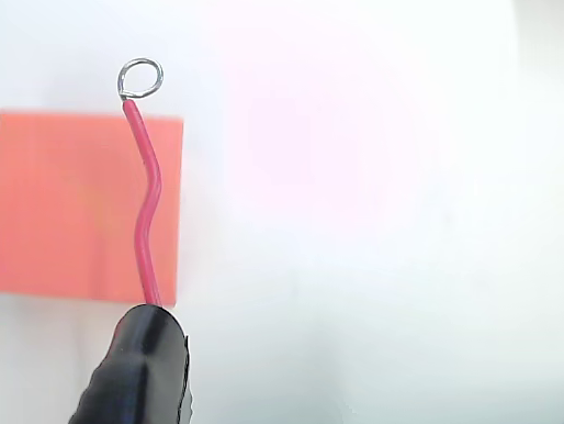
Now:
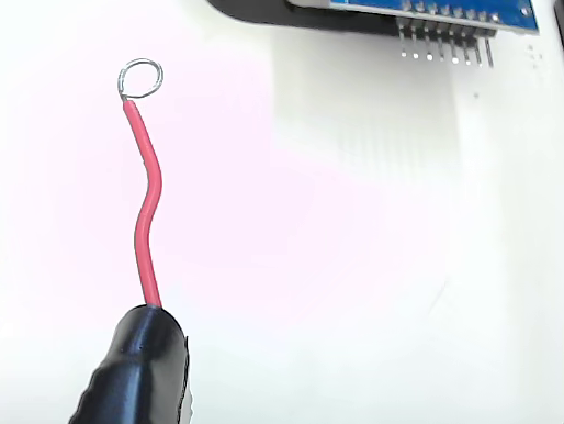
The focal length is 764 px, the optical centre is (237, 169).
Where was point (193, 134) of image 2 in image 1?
[437, 20]
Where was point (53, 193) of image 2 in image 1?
[278, 93]
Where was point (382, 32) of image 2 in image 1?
out of view
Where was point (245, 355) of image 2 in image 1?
[508, 292]
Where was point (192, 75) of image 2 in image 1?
out of view
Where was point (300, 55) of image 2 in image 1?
out of view
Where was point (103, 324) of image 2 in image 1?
[358, 265]
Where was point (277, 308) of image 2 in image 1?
[537, 236]
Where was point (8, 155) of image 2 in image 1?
[208, 39]
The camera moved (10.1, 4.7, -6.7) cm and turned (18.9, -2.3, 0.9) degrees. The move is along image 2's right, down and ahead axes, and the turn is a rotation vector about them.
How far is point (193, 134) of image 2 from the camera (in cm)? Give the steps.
Same point in image 1: (437, 20)
Lens distortion: too large to triangulate
Estimated depth ≈ 32.8 cm
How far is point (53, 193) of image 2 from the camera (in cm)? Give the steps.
Same point in image 1: (278, 93)
Lens distortion: too large to triangulate
Estimated depth ≈ 31.1 cm
